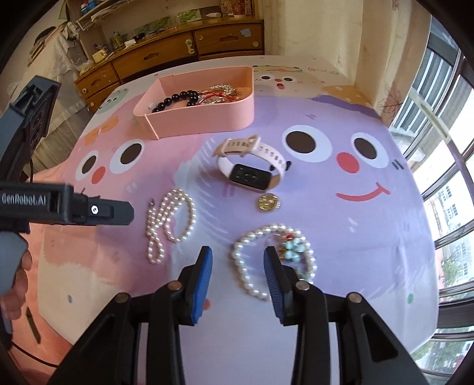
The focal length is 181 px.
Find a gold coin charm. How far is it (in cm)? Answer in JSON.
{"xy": [268, 202], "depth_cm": 17.7}
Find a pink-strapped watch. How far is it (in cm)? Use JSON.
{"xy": [252, 169], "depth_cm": 19.1}
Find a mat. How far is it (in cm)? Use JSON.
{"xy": [326, 207], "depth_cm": 17.3}
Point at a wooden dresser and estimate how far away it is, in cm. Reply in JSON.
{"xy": [178, 53], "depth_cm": 66.2}
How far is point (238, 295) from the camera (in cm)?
14.7
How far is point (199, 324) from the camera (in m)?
0.14
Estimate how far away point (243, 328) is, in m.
0.13
